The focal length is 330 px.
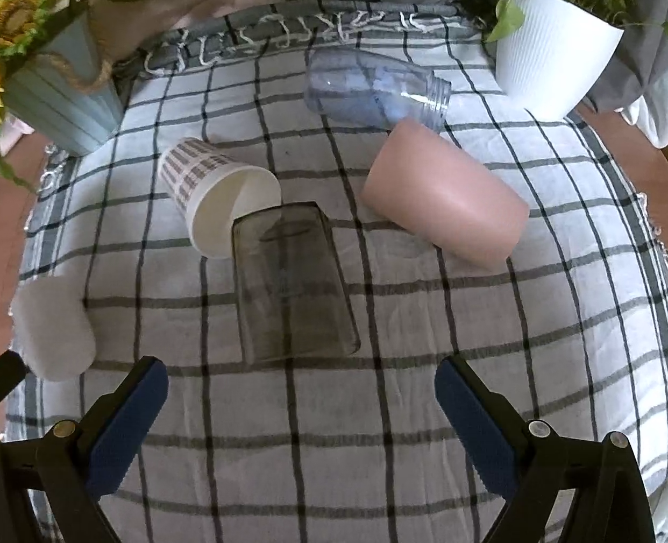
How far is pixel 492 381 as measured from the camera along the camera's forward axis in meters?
0.21

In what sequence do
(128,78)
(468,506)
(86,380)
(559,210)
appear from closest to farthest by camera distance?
(468,506) → (86,380) → (559,210) → (128,78)

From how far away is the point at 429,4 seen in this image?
329 millimetres

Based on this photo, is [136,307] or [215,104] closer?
[136,307]

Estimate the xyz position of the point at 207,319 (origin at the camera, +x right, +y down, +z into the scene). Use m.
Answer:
(-0.093, 0.036, 0.230)

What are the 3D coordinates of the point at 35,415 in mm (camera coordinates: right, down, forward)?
(-275, 140, 194)

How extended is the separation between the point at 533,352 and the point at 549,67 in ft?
0.91

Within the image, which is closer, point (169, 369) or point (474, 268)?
point (169, 369)

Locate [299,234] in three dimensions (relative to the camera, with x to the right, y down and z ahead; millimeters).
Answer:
(-20, -22, 192)

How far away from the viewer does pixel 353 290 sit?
236 millimetres

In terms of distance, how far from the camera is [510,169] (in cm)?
27.5

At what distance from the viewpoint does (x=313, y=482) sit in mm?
187

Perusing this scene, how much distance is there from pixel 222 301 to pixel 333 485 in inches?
6.04

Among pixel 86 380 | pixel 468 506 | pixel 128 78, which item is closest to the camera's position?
pixel 468 506

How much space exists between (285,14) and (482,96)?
26.4 centimetres

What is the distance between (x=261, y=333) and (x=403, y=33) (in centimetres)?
41.5

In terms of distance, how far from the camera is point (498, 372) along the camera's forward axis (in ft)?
0.69

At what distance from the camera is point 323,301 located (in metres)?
0.18

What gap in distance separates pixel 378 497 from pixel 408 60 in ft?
1.44

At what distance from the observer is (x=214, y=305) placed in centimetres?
23.4

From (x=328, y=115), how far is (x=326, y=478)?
30.6 centimetres

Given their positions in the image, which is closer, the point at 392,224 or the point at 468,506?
the point at 468,506

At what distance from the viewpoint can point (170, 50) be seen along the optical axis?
331 millimetres
